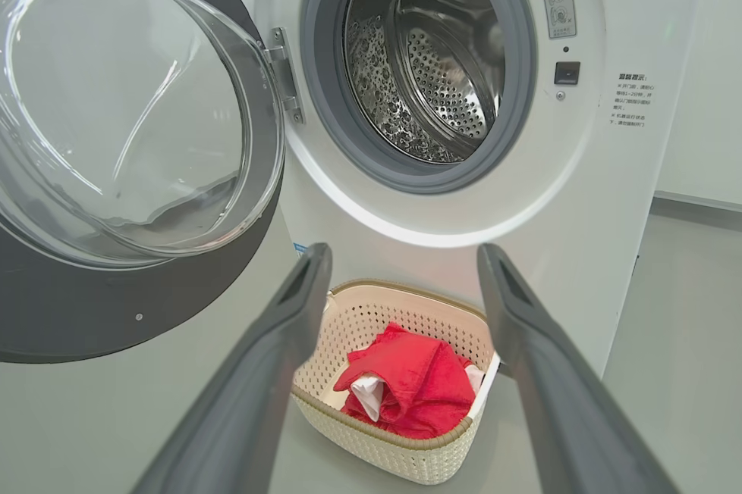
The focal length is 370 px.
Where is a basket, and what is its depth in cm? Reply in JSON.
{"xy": [368, 303], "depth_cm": 61.4}
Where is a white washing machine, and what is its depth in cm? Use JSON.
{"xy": [240, 70], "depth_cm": 44.3}
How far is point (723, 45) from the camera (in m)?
0.694
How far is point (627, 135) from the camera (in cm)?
33.3
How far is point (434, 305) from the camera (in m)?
0.560
